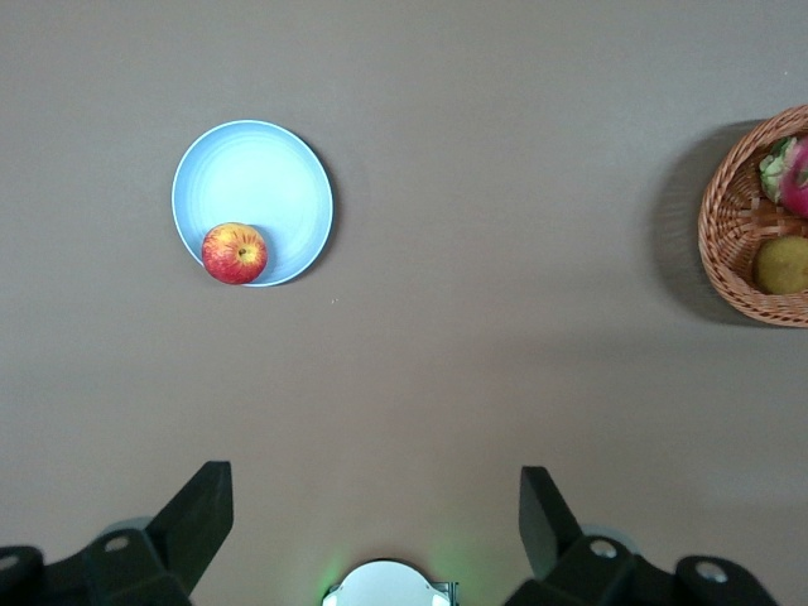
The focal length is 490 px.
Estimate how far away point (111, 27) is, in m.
0.58
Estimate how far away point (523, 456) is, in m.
0.67
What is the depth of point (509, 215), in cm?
61.0
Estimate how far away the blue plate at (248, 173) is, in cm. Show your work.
True size ≈ 19.9 cm
Edge pixels: (178, 166), (327, 235)
Size in the image = √((327 - 178)² + (235 - 166)²) = 164 px
Distance = focal length · true size / size in the image = 490 · 19.9 / 164 = 59.5 cm
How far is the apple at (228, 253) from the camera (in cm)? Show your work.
True size ≈ 7.3 cm
Edge pixels: (202, 253), (267, 253)
Size in the image = 267 - 202 = 65 px
Distance = focal length · true size / size in the image = 490 · 7.3 / 65 = 55.0 cm
